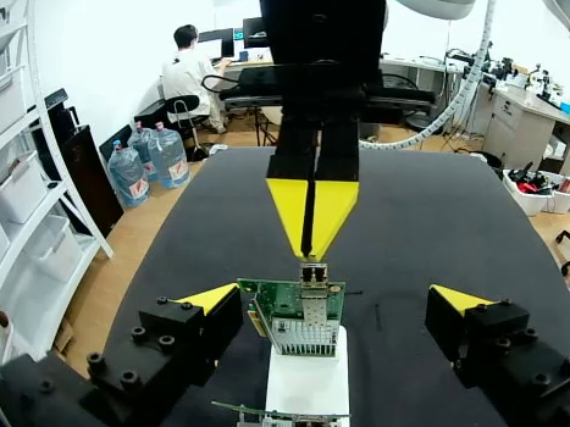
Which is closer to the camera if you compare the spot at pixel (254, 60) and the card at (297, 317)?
The card at (297, 317).
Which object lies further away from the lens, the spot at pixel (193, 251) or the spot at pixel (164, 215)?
The spot at pixel (164, 215).
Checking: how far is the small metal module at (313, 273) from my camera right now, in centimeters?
14.4 centimeters.
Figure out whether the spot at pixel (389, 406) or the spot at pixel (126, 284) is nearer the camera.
The spot at pixel (389, 406).
